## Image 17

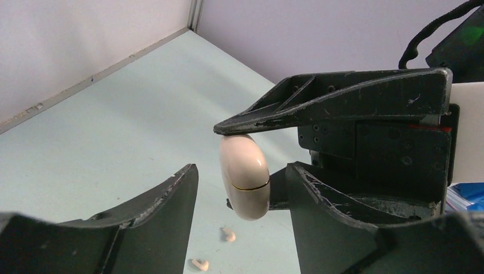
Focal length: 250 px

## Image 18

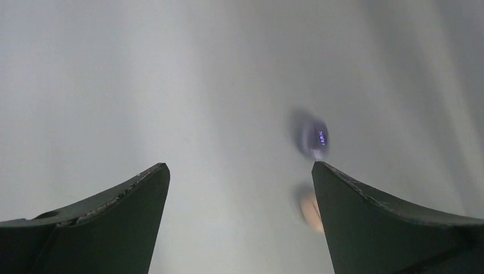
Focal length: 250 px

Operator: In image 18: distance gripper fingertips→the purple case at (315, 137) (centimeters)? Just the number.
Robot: 26.1
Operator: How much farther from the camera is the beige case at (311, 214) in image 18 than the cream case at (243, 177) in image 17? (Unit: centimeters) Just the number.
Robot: 26.0
